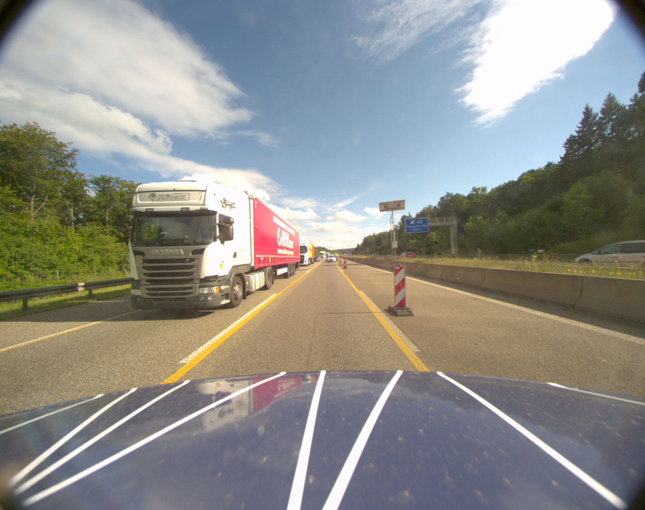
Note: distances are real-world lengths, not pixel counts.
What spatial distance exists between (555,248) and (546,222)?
4.62m

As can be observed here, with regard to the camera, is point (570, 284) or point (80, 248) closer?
point (570, 284)

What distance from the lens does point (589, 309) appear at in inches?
211

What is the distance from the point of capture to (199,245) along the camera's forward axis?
5773mm

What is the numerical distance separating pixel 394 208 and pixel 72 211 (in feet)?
230

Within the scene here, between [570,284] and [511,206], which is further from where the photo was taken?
[511,206]

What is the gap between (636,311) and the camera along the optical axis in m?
4.59

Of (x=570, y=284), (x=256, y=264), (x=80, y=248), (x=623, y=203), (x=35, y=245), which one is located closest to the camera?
(x=570, y=284)

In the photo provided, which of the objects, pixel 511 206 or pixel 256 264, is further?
pixel 511 206

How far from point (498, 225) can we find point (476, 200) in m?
49.3

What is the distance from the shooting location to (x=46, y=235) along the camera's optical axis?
15881mm

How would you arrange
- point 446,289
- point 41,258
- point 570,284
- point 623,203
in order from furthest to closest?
1. point 623,203
2. point 41,258
3. point 446,289
4. point 570,284

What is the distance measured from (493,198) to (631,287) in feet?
289

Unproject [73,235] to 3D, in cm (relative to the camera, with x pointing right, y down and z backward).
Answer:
(-1915, -169, -1732)

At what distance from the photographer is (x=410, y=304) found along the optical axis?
7.38 metres

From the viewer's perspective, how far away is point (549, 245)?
2974cm

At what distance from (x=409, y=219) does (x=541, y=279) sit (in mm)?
43224

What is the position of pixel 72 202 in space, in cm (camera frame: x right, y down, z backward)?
(-6341, -1384, -5712)

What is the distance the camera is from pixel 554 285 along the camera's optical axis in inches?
250

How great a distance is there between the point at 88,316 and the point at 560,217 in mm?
47359

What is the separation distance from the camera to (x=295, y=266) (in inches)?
766

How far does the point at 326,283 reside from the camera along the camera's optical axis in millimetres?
13414

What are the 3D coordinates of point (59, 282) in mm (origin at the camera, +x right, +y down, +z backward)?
(-14595, 1362, -12489)
